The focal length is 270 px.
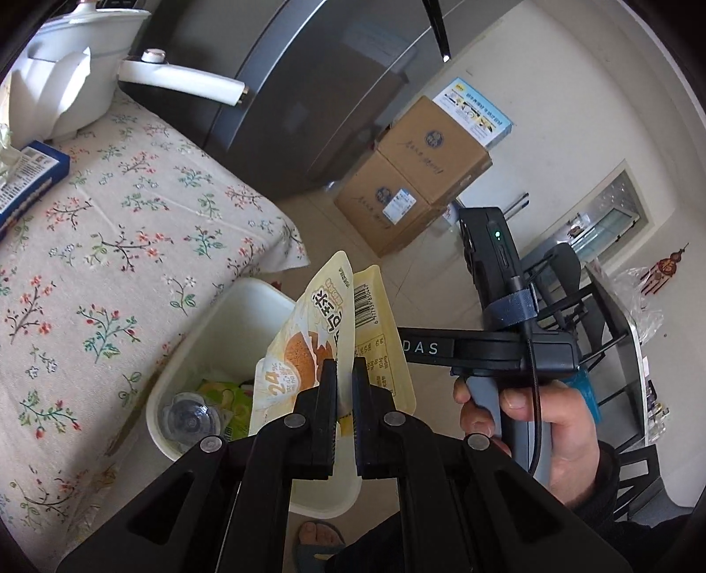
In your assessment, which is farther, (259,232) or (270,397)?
(259,232)

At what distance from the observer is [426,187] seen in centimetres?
91.5

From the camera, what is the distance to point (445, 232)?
212.9 centimetres

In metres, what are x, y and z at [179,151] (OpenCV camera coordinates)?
(-0.227, -0.200, 0.280)

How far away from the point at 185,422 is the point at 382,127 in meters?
1.205

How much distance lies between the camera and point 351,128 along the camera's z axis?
0.813 m

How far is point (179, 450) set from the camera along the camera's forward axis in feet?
0.551

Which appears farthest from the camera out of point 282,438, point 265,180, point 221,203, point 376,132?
point 376,132

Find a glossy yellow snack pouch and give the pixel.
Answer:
[309,353]

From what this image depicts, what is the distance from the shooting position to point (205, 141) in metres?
0.434

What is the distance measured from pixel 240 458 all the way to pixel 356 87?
809mm

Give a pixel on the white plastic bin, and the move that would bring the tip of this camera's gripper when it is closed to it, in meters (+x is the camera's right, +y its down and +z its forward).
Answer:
(247,304), offset (-0.123, -0.025, 0.197)

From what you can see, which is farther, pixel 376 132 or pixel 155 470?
pixel 376 132

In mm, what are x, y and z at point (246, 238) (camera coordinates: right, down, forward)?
(-105, -63, 270)

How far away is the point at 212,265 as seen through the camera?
0.743 ft

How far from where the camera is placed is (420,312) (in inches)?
43.48

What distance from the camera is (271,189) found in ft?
2.440

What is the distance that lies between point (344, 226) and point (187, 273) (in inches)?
37.15

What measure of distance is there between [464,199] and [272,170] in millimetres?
2289
